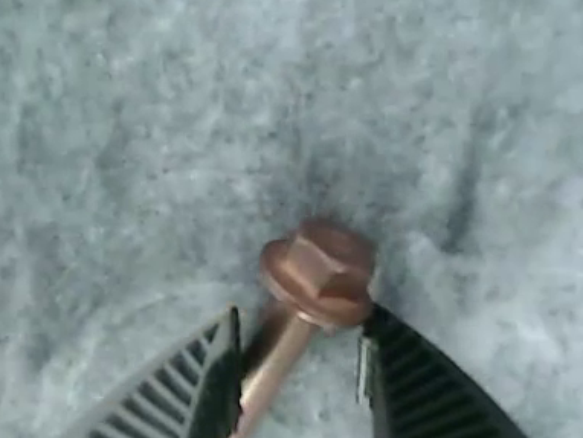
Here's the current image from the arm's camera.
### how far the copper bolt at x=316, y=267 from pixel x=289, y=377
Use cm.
2.4 cm

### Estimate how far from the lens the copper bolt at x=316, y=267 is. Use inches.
4.3 in

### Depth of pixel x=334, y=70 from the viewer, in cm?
10.3 cm

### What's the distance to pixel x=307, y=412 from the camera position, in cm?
12.2 cm

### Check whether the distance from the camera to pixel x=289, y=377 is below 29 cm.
yes

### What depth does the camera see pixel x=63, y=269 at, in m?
0.119 m

